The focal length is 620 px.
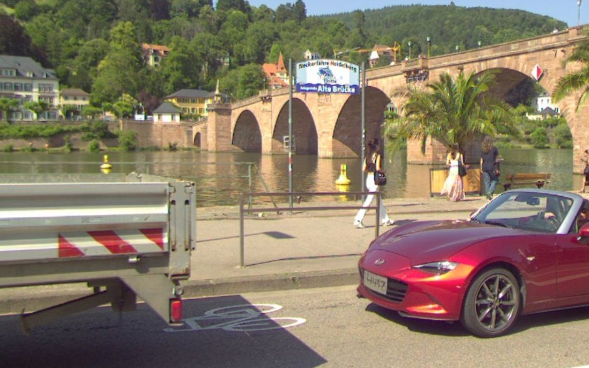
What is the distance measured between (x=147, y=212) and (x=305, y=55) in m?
10.1

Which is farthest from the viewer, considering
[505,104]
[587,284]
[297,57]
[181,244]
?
[505,104]

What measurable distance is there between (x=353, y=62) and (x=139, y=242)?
10.5m

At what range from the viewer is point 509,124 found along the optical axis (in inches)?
785

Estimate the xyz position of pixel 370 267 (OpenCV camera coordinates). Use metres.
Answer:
(0.74, 0.77, 5.86)

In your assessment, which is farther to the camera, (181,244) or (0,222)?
(181,244)

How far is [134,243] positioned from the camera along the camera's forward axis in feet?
12.2

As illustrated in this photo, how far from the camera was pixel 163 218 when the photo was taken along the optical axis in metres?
3.76

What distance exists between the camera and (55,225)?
11.6 ft

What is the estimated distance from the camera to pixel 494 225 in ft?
19.4

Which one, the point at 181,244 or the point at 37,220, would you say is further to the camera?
the point at 181,244

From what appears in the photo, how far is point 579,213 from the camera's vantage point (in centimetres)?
636

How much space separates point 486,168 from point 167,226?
44.6 ft

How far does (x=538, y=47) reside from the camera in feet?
188

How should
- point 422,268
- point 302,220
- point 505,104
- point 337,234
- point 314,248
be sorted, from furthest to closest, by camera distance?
point 505,104 → point 302,220 → point 337,234 → point 314,248 → point 422,268

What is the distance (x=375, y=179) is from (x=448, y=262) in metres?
6.01

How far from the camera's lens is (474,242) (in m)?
5.34

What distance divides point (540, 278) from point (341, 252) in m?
3.48

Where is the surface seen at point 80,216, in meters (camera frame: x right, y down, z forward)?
(-1.18, 0.17, 3.54)

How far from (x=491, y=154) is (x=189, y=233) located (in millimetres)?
13659

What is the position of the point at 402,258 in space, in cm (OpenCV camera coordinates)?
(100, 65, 557)

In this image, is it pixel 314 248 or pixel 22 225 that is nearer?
pixel 22 225

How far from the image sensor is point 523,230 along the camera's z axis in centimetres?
569
